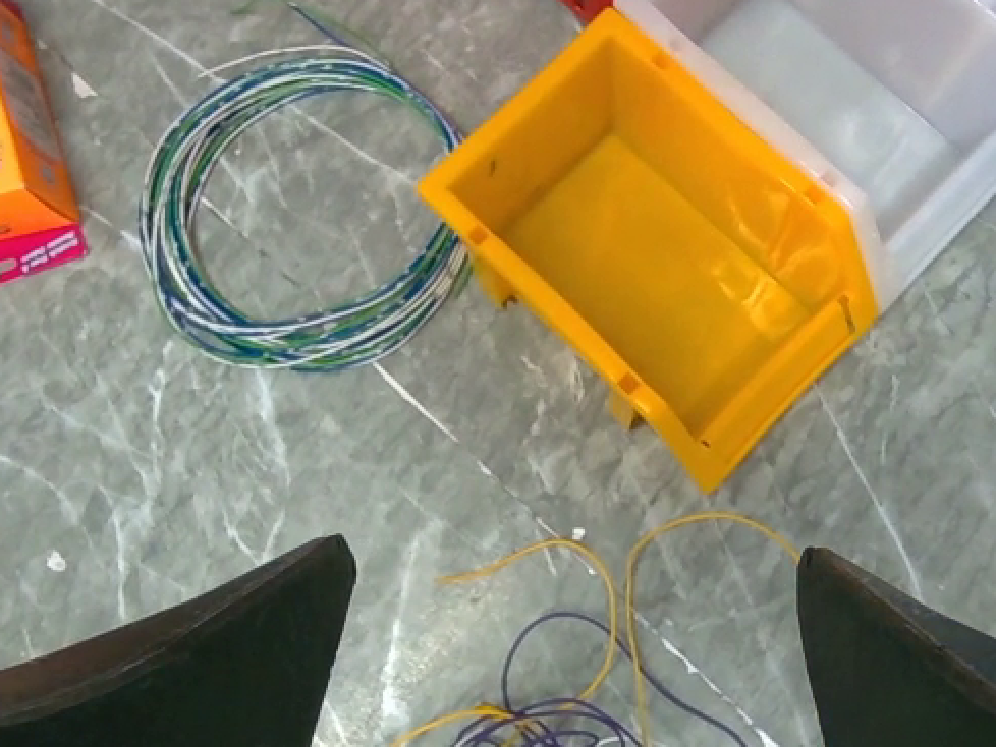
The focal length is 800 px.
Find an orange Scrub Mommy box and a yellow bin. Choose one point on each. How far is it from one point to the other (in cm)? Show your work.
Orange Scrub Mommy box: pixel (15, 202), depth ≈ 37.9 cm
Yellow bin: pixel (616, 206), depth ≈ 41.3 cm
Offset across the image ≈ 29.0 cm
Depth offset = 41.3 − 37.9 = 3.4 cm
Total distance = √(offset across the image² + depth offset²) = √(29.0² + 3.4²) = 29.2 cm
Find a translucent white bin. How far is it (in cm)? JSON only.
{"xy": [893, 84], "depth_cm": 41.4}
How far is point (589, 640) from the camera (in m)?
0.387
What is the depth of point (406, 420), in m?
0.400
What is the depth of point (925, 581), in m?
0.390
